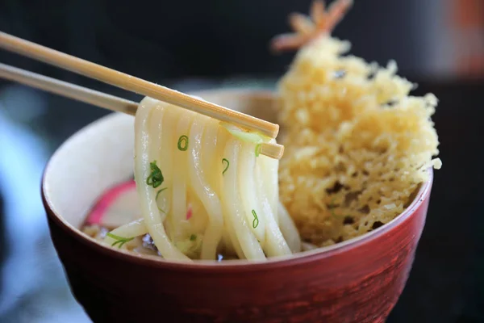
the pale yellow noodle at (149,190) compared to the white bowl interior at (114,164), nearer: The pale yellow noodle.
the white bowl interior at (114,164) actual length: 156mm.
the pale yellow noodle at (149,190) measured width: 5mm.
